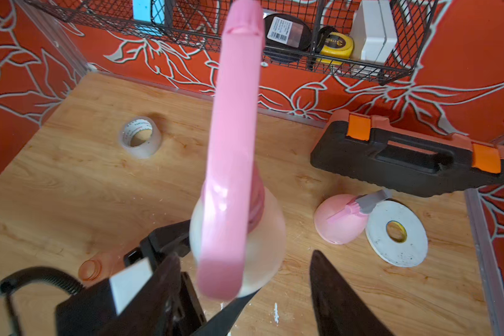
**Question:** Taking the top-left corner as the origin, which would have the minimum y pixel coordinate, the opaque pink bottle at column 339, row 223 or the yellow tape measure at column 335, row 46?
**Answer:** the yellow tape measure

**Question:** With a dark bar growing down from the image's top, would the opaque pink bottle at column 339, row 223 stay uncovered longer than the yellow tape measure at column 335, row 46?
**Answer:** yes

**Question:** Taking x to grow rightward, would the offset dx = x_centre - x_object for the grey-topped pink nozzle at column 366, row 202 be positive or negative?
**Answer:** negative

